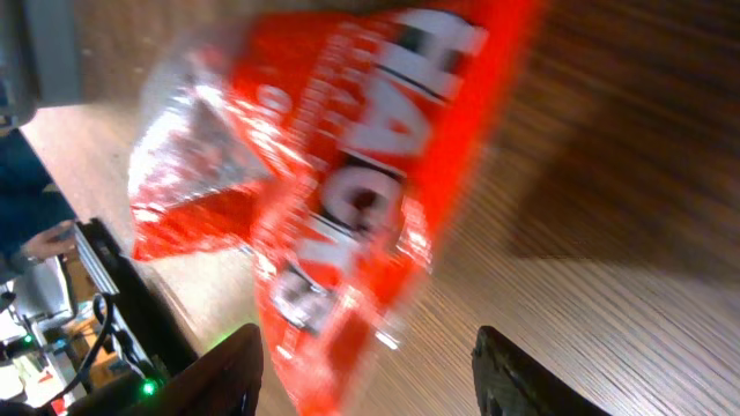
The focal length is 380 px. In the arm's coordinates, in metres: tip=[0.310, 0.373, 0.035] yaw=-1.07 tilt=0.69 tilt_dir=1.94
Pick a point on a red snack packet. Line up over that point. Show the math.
Red snack packet: at (346, 198)
Spot straight below the gripper: (365, 344)
Gap right in the picture ≈ -0.007 m
Gap up in the picture ≈ 0.037 m
Picture right, in the arm's axes = (cos(yaw), sin(yaw)) = (cos(-1.07), sin(-1.07)) = (0.480, -0.877)
Picture up, in the arm's axes = (-sin(yaw), cos(yaw)) = (0.877, 0.480)
Move = gap right · picture right + gap up · picture up = -0.007 · (0.480, -0.877) + 0.037 · (0.877, 0.480) = (0.029, 0.024) m
New position = tip + move = (0.310, 0.373) + (0.029, 0.024) = (0.339, 0.397) m
Distance to move = √(0.029² + 0.024²) = 0.038 m
Lined up to begin with (within 0.02 m)? 0.038 ≥ 0.02, so no
